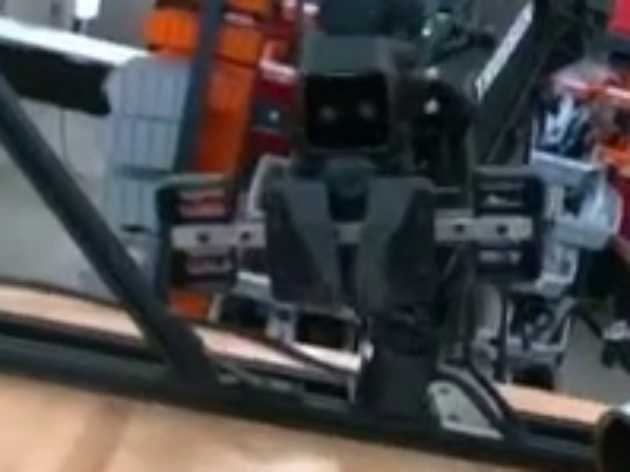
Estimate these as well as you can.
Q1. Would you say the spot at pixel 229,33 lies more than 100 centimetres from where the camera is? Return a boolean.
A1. True

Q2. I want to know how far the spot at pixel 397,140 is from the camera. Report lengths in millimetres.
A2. That's 500 millimetres.

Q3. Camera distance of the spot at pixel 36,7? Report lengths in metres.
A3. Close to 4.773 metres.

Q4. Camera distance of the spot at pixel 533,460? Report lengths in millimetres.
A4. It's about 702 millimetres away.

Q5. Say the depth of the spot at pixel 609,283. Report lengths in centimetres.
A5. I'd say 243.7 centimetres.

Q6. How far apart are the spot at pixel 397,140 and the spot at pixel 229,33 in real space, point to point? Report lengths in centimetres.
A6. Estimated: 204.4 centimetres.

